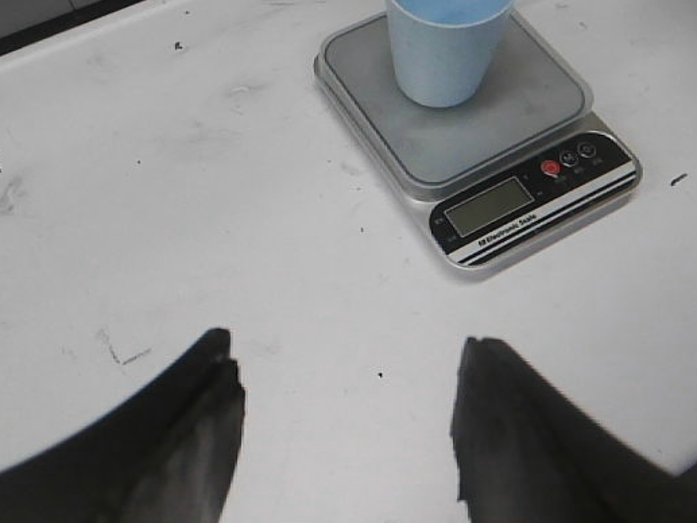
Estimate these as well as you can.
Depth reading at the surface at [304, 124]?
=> 469mm
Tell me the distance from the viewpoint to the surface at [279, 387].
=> 384mm
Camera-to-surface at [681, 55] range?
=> 487mm
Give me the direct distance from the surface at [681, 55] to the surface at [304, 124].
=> 287mm
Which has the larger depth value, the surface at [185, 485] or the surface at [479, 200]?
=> the surface at [479, 200]
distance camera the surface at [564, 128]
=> 423mm
